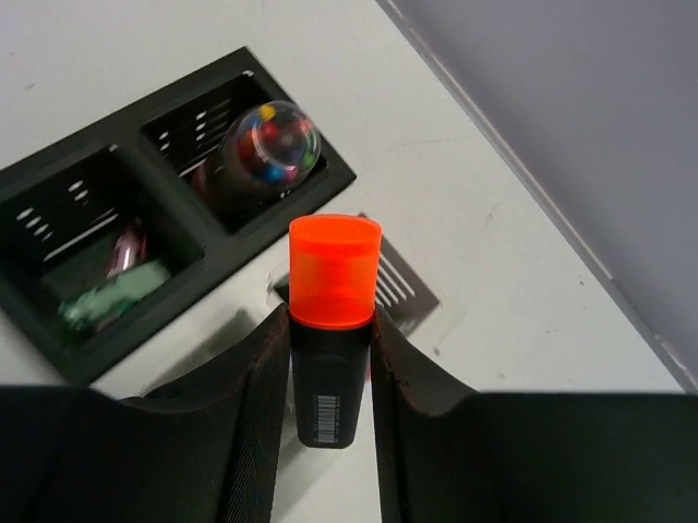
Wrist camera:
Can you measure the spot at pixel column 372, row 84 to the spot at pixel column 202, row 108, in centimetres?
Roughly 24.7 centimetres.
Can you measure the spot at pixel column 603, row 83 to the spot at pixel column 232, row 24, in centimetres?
Roughly 36.1 centimetres.
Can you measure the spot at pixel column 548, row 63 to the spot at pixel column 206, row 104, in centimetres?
Roughly 34.9 centimetres.
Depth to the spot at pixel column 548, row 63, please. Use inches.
Maybe 16.8 inches.
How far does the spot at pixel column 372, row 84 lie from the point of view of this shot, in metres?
I'd estimate 0.453 metres.
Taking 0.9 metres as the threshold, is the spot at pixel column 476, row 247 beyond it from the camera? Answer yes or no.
No
